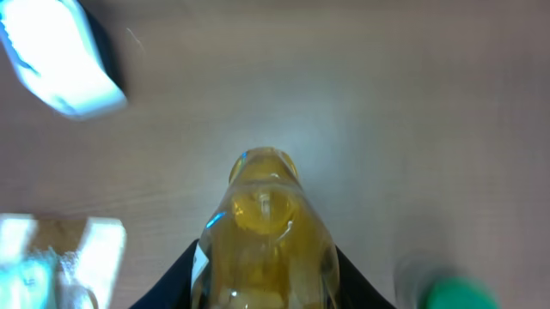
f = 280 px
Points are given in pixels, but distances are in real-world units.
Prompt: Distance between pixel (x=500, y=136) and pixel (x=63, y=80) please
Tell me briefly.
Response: Approximately 536 millimetres.

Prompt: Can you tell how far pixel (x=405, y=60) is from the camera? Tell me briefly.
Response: Depth: 350 millimetres.

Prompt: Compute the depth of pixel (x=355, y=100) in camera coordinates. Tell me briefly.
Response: Estimated at 351 millimetres.

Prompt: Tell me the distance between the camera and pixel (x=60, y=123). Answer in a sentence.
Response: Pixel (x=60, y=123) sits about 379 millimetres away.

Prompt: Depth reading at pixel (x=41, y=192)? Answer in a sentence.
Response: It's roughly 372 millimetres from the lens.

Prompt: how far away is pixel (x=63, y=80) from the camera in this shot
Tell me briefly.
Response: Roughly 337 millimetres from the viewpoint.

